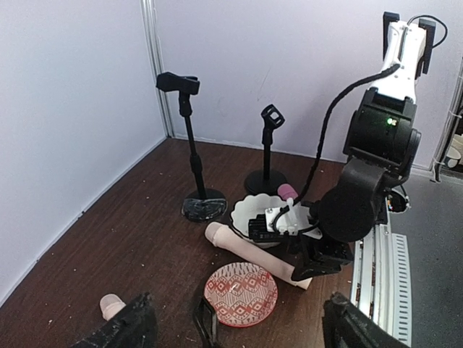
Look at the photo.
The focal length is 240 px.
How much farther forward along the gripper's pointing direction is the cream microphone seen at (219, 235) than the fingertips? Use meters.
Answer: 0.325
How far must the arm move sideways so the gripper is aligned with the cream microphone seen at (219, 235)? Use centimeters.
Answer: left by 4.1
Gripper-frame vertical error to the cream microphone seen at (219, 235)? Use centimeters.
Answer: down by 20.6
